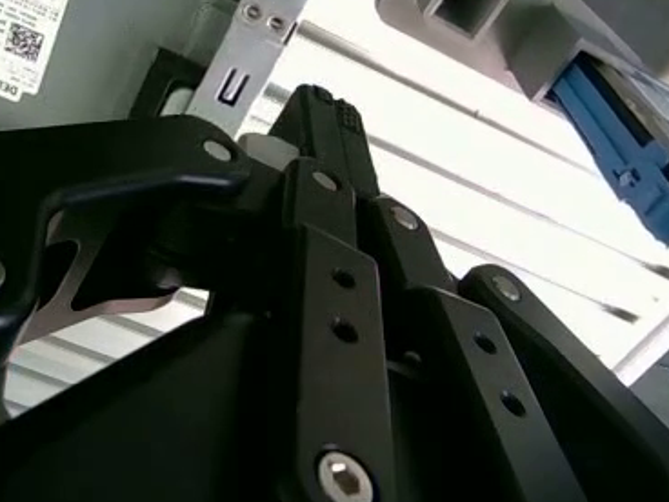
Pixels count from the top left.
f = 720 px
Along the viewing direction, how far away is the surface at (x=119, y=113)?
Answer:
216mm
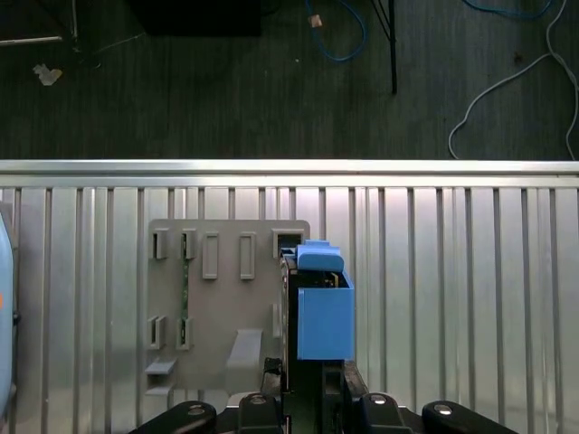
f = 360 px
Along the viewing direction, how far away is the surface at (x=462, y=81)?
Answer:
1334mm
